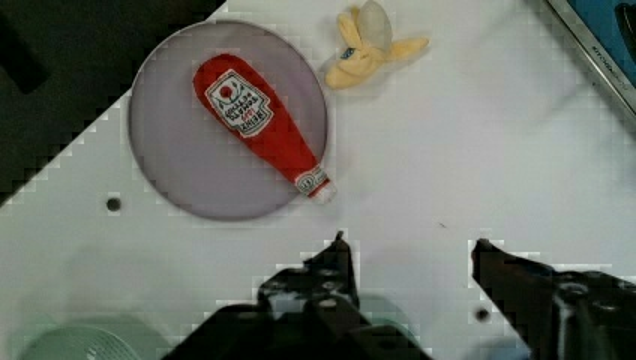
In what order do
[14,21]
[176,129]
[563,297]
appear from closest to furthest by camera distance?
1. [563,297]
2. [176,129]
3. [14,21]

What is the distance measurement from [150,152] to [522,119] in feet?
1.540

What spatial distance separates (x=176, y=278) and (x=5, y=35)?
1046mm

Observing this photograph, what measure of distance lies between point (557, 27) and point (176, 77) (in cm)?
48.6

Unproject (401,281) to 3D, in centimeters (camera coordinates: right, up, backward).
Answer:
(9.8, -13.6, -58.8)

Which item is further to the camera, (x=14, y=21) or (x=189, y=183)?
(x=14, y=21)

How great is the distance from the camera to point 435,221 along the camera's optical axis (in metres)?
0.592

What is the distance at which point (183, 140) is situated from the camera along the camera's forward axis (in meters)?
0.560

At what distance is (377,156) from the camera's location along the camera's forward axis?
591mm

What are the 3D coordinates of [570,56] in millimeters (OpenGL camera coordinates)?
(320, 154, -602)

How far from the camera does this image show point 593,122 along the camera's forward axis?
60.1 cm

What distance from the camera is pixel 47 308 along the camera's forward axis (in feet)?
1.868

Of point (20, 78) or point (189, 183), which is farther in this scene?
point (20, 78)

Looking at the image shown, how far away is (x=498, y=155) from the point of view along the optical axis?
0.596 metres

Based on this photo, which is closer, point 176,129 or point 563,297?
point 563,297

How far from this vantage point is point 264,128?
524 mm

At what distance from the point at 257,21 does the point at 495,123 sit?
32.8 centimetres

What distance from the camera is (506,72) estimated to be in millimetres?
597

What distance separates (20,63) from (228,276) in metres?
1.031

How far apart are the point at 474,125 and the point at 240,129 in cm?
29.9

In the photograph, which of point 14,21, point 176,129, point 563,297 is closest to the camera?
point 563,297

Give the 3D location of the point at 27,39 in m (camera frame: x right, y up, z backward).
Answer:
(-0.784, 0.358, -1.226)

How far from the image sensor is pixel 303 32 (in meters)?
0.570
